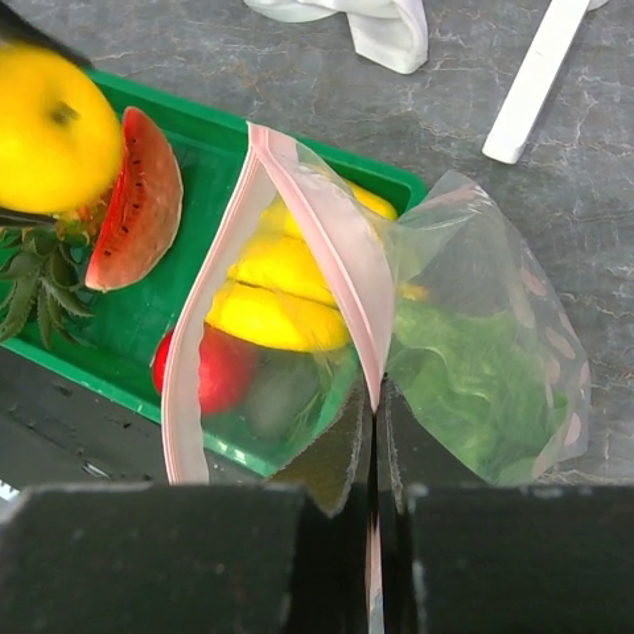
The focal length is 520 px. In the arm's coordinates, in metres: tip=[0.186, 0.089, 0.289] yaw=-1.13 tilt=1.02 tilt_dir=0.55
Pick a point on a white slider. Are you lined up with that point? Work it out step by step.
White slider: at (505, 145)
Where the gripper would land if it went straight down: (439, 393)
Error right in the image ≈ 0.059 m
Error up in the image ≈ 0.196 m
Image right, in the arm's axes = (cos(yaw), sin(yaw)) = (cos(-1.13), sin(-1.13)) = (0.427, -0.904)
Image up, in the arm's axes = (-sin(yaw), cos(yaw)) = (0.904, 0.427)
Move = error right * image right + error up * image up = 0.059 * (0.427, -0.904) + 0.196 * (0.904, 0.427) = (0.202, 0.030) m
New position = tip + move = (0.186, 0.089) + (0.202, 0.030) = (0.388, 0.119) m
Length of the move = sqrt(0.202^2 + 0.030^2) = 0.204 m
Lined up (within 0.02 m)? 0.204 >= 0.02, so no
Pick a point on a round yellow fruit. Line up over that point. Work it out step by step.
Round yellow fruit: at (40, 126)
Where the gripper would land if it went straight down: (439, 393)
Error right in the image ≈ -0.167 m
Error up in the image ≈ 0.123 m
Image right, in the arm's axes = (cos(yaw), sin(yaw)) = (cos(-1.13), sin(-1.13)) = (0.427, -0.904)
Image up, in the arm's axes = (-sin(yaw), cos(yaw)) = (0.904, 0.427)
Move = error right * image right + error up * image up = -0.167 * (0.427, -0.904) + 0.123 * (0.904, 0.427) = (0.040, 0.203) m
New position = tip + move = (0.186, 0.089) + (0.040, 0.203) = (0.226, 0.292) m
Length of the move = sqrt(0.040^2 + 0.203^2) = 0.207 m
Lined up before the move (within 0.02 m)? 0.207 >= 0.02, so no
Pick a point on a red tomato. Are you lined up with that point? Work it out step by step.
Red tomato: at (229, 357)
Where the gripper would land if it went straight down: (439, 393)
Error right in the image ≈ -0.149 m
Error up in the image ≈ 0.027 m
Image right, in the arm's axes = (cos(yaw), sin(yaw)) = (cos(-1.13), sin(-1.13)) = (0.427, -0.904)
Image up, in the arm's axes = (-sin(yaw), cos(yaw)) = (0.904, 0.427)
Move = error right * image right + error up * image up = -0.149 * (0.427, -0.904) + 0.027 * (0.904, 0.427) = (-0.039, 0.146) m
New position = tip + move = (0.186, 0.089) + (-0.039, 0.146) = (0.147, 0.235) m
Length of the move = sqrt((-0.039)^2 + 0.146^2) = 0.151 m
Lined up (within 0.02 m)? 0.151 >= 0.02, so no
